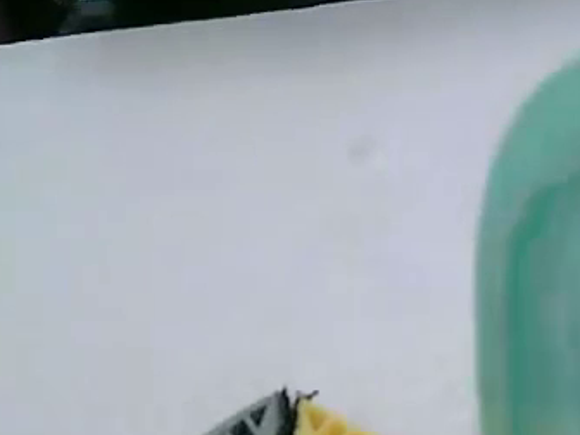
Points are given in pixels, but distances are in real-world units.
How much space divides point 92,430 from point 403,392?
10.8cm

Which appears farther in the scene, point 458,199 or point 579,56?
point 579,56

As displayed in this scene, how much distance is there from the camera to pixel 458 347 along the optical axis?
275 mm

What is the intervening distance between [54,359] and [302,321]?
0.093m

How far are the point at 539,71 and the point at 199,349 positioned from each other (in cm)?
22.6

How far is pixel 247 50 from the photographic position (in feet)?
1.415

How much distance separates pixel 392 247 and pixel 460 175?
0.175 ft

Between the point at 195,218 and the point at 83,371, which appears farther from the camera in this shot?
the point at 195,218

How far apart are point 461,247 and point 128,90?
19.9 centimetres

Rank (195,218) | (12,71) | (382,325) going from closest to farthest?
(382,325) < (195,218) < (12,71)

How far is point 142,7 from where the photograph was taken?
2.043ft

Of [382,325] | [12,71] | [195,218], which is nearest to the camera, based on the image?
[382,325]

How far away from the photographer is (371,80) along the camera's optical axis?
1.317 ft

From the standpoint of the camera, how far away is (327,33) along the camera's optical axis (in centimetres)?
43.7

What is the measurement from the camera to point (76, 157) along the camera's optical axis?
0.380 m

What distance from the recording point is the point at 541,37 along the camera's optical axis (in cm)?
41.5

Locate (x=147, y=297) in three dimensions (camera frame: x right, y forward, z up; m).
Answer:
(-0.056, 0.311, -0.032)

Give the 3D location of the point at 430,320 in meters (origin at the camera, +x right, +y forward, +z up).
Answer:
(0.052, 0.286, -0.038)

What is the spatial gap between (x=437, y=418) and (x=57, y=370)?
0.457ft

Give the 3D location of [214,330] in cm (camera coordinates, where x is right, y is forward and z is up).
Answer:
(-2.8, 29.4, -4.3)

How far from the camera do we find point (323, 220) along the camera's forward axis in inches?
13.06

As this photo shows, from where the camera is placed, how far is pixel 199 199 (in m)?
0.350
